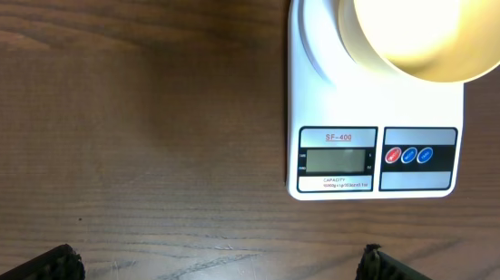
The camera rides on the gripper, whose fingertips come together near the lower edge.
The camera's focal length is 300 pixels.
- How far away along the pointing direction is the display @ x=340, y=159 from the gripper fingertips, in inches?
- 5.9 in from the fingertips.
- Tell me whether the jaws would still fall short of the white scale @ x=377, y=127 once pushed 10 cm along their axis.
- yep
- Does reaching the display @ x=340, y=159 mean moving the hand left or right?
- The display @ x=340, y=159? right.
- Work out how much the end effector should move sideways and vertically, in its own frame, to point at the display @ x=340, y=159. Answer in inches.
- It's 3.9 in right and 1.3 in down in the gripper's frame.
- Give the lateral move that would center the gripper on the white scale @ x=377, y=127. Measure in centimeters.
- Roughly 12.8 cm right.
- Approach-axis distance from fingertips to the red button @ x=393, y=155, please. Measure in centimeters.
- Estimated 15.6 cm.
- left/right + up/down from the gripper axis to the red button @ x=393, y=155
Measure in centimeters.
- Shift 14.5 cm right and 3.1 cm down.
